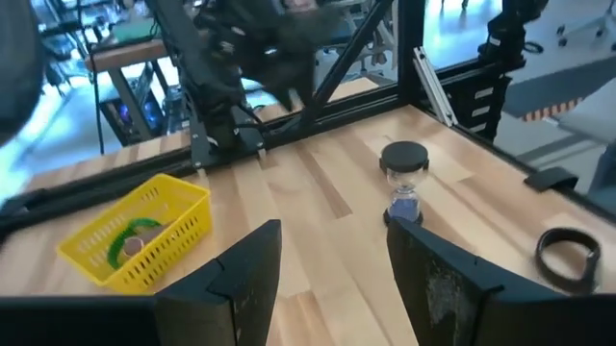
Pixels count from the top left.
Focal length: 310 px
finger alignment to the black watch @ column 568, row 259:
Right: 9.7 inches, down: 5.0 inches.
the hourglass @ column 404, row 183 side-to-side offset from the gripper axis:
Right: 3.5 inches.
the hourglass @ column 404, row 183 z-depth:
13.0 inches.
the black watch @ column 568, row 259 forward distance from tips along the gripper's axis:
6.4 inches.
